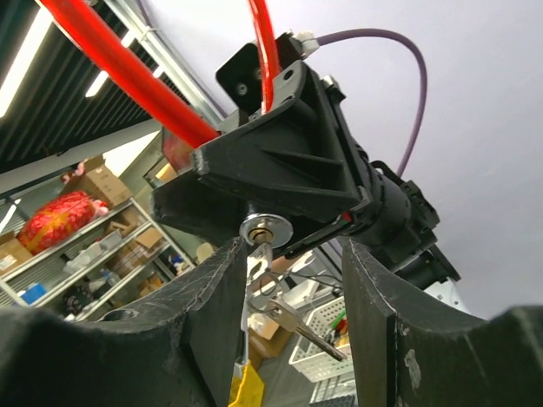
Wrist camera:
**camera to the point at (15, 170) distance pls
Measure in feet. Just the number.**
12.4

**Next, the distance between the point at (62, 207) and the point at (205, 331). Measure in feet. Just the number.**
12.6

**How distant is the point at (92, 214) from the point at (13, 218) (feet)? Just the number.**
2.6

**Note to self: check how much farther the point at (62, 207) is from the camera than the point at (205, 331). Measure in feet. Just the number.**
11.1

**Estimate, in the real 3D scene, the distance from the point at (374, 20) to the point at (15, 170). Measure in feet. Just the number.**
13.7

